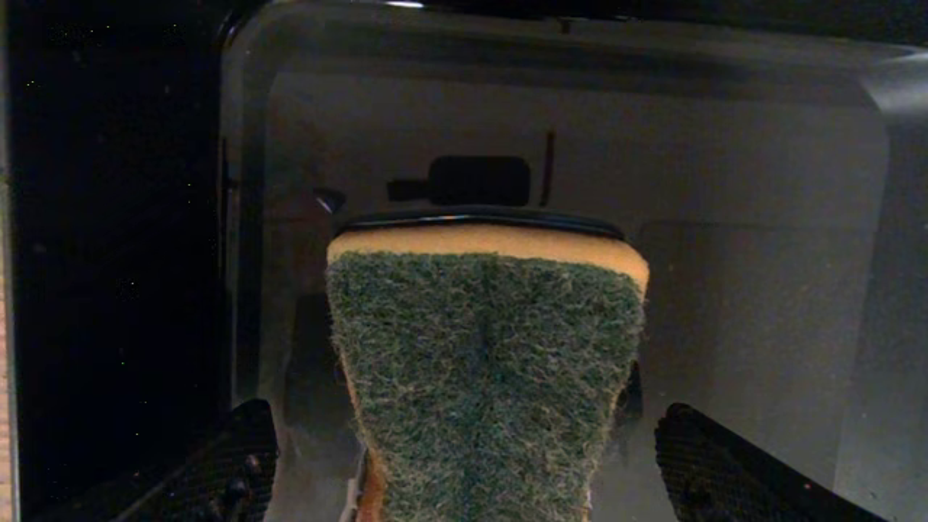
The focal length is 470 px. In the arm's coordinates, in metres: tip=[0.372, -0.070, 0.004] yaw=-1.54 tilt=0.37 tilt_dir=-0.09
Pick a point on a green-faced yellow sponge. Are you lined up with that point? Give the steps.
Green-faced yellow sponge: pixel (486, 361)
Spot straight below the gripper: (462, 427)
Offset right in the image ≈ 0.004 m
Offset up in the image ≈ 0.018 m
Image right, in the arm's axes = (cos(yaw), sin(yaw)) = (cos(-1.54), sin(-1.54)) = (0.031, -1.000)
Image up, in the arm's axes = (-sin(yaw), cos(yaw)) = (1.000, 0.031)
Move = offset right × image right + offset up × image up = 0.004 × (0.031, -1.000) + 0.018 × (1.000, 0.031) = (0.018, -0.003) m
Goal = tip + move = (0.372, -0.070) + (0.018, -0.003) = (0.390, -0.073) m
Length of the move = √(0.018² + (-0.003)²) = 0.018 m
Lined up (within 0.02 m)? 0.018 < 0.02, so yes
